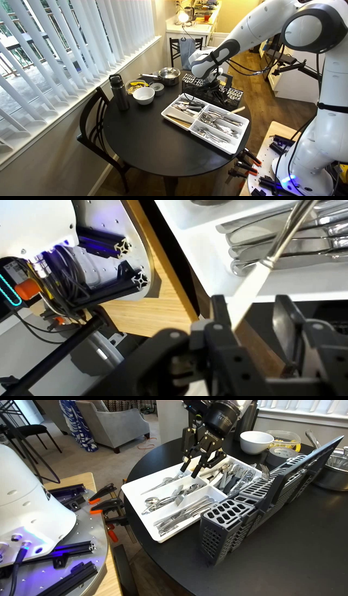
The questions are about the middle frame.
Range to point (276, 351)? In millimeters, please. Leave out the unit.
422
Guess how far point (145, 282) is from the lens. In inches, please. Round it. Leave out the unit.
19
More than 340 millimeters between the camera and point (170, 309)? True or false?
true
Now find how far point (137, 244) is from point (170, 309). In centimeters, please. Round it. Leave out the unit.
14
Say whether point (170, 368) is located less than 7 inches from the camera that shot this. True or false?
true
